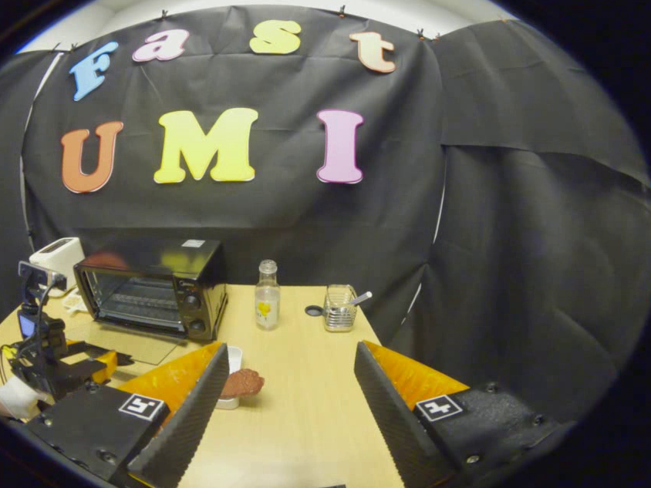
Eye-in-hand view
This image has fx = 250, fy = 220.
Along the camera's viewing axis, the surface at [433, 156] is 82 cm out.
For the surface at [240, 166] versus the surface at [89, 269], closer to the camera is the surface at [89, 269].
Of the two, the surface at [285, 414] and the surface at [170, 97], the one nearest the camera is the surface at [285, 414].
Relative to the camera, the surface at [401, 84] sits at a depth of 73 cm.
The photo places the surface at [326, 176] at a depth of 81 cm.
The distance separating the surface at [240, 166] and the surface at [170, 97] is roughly 43 cm.
